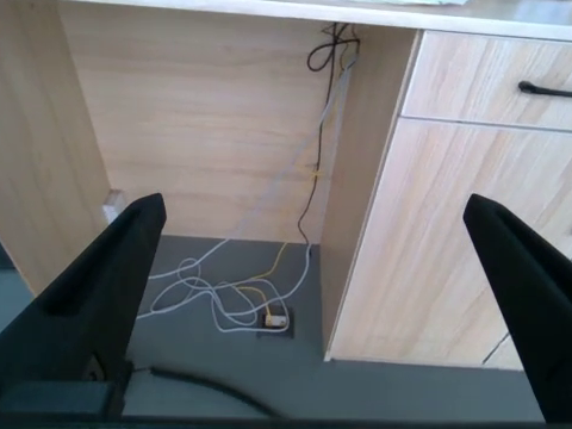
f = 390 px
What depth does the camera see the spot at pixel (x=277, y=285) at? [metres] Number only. 1.357
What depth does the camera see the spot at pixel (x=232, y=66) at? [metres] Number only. 1.083
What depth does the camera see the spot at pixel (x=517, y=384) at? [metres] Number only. 1.147
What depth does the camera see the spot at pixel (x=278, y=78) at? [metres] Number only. 1.100
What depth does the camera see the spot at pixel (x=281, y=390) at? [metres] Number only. 1.119
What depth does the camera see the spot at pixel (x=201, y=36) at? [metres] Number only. 1.036
